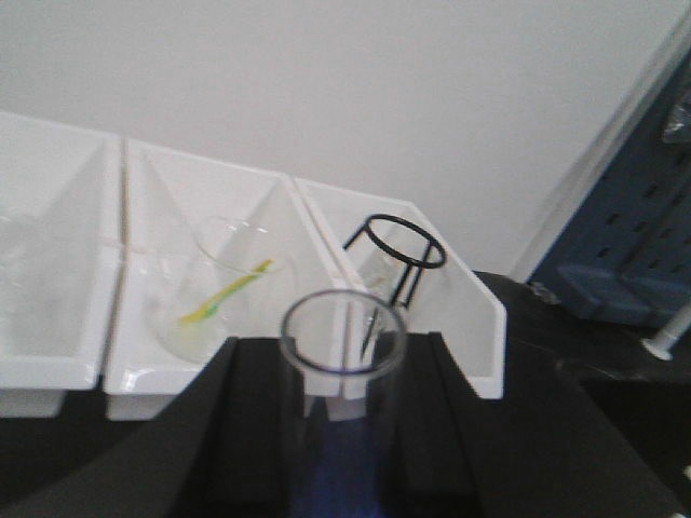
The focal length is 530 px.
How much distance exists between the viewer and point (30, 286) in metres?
0.37

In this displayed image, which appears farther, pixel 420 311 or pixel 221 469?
pixel 420 311

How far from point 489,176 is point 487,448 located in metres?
0.66

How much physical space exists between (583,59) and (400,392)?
0.67 meters

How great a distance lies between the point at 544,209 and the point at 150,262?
0.61 metres

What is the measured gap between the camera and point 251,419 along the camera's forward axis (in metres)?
0.09

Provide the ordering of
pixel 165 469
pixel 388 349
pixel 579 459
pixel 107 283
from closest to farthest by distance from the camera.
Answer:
1. pixel 165 469
2. pixel 388 349
3. pixel 107 283
4. pixel 579 459

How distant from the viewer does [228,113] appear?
0.54 meters

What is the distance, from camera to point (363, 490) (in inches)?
3.46

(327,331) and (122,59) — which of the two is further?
(122,59)

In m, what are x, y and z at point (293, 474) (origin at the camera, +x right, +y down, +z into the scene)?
(-0.007, 0.038, 0.085)

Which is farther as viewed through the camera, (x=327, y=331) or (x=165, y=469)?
(x=327, y=331)

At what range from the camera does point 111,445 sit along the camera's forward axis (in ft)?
1.11

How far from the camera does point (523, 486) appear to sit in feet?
0.24

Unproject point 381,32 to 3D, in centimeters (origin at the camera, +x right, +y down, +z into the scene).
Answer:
(4.8, -20.7, 54.5)

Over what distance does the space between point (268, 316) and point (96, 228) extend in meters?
0.14

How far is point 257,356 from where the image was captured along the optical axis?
103mm

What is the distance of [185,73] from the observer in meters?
0.50

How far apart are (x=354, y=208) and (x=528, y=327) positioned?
314mm

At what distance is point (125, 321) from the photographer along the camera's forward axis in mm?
316

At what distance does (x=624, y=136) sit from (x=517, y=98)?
18.7 cm

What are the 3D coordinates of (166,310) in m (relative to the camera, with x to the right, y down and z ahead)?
(-0.133, 0.059, 0.422)

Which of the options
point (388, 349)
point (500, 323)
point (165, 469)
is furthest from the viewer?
point (500, 323)
